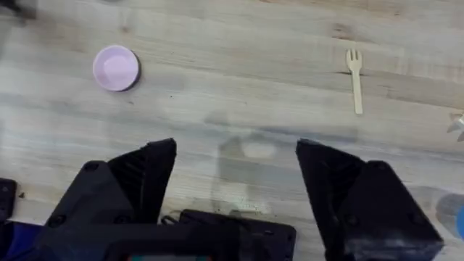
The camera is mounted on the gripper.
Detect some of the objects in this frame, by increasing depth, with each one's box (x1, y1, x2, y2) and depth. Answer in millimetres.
1. wooden fork: [346, 49, 363, 115], 462 mm
2. pink bowl: [93, 45, 140, 91], 466 mm

